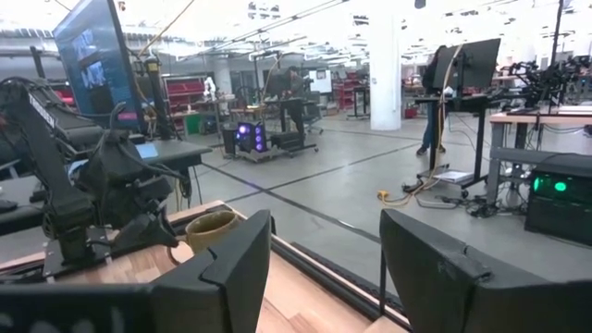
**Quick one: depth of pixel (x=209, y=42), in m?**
5.012 m

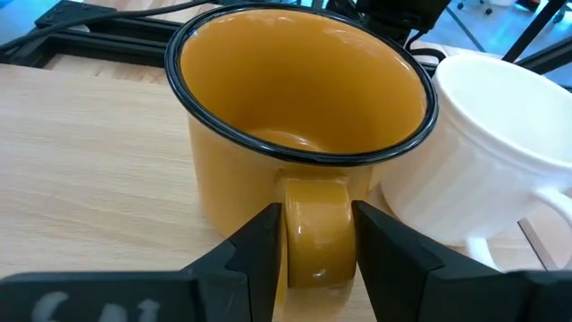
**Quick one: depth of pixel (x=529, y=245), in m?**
0.193 m

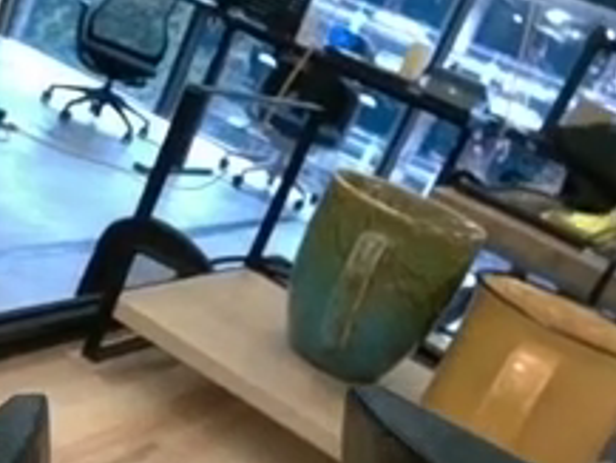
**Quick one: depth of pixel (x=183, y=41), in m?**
4.869 m

